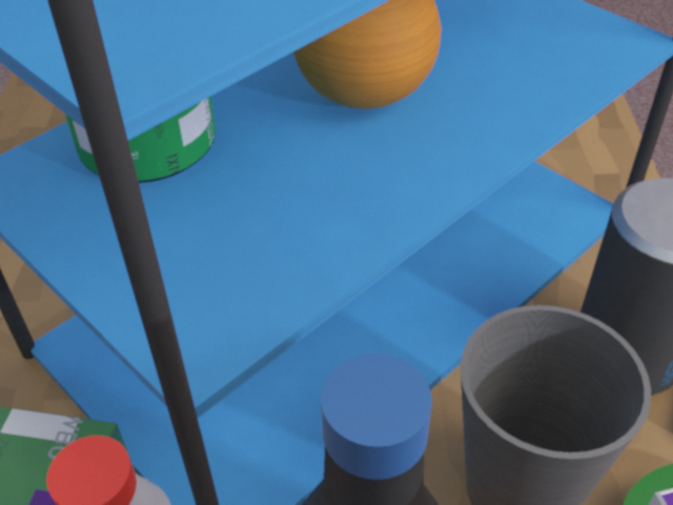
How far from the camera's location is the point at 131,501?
1.004 ft

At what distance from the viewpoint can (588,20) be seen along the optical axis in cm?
51.5

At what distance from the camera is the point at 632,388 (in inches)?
15.17

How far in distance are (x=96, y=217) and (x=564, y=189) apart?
362 mm

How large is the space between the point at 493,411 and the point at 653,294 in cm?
10.4

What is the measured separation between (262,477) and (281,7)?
0.281 m

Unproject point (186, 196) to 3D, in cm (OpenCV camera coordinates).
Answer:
(-7.5, -2.8, 40.6)

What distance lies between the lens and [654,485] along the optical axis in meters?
0.427

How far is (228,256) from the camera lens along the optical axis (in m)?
0.376

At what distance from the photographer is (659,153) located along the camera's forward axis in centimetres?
193.1

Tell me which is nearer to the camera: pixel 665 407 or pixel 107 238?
pixel 107 238

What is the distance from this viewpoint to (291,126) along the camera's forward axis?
17.49 inches

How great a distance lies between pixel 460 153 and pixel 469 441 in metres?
0.146

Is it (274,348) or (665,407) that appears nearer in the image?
(274,348)

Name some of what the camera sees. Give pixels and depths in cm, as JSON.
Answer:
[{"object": "can", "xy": [664, 269], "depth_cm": 41.3}, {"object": "cup", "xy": [547, 405], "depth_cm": 44.5}]

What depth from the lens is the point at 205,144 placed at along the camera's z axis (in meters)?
0.419

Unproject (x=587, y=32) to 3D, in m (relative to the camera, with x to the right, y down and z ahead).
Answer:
(0.155, -0.136, 0.506)
